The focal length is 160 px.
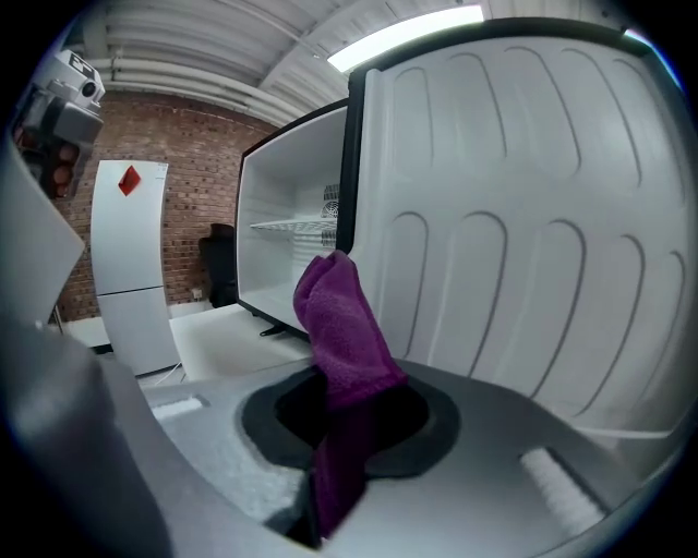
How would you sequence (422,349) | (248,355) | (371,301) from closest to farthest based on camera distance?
(422,349), (371,301), (248,355)

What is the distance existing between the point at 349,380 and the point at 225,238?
1.713m

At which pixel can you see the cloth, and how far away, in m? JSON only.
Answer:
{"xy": [344, 328], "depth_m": 0.091}

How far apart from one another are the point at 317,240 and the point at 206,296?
1649mm

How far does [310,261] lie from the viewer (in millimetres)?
532

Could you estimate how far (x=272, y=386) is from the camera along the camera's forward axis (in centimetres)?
6.3

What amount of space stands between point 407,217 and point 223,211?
6.295 feet

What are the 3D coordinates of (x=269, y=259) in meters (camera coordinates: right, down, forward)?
(-0.261, -0.049, 0.483)

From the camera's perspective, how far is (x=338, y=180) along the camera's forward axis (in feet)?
1.475

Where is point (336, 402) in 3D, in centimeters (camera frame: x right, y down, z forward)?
(-0.9, 7.0, 7.7)

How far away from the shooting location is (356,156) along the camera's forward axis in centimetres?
14.8

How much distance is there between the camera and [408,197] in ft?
0.439

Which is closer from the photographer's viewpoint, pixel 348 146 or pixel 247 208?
pixel 348 146

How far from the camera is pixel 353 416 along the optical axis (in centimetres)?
7.7

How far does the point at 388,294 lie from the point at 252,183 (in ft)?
1.549

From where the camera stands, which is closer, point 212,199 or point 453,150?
point 453,150

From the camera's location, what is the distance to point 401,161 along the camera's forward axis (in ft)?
0.434

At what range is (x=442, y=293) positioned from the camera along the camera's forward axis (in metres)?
0.123
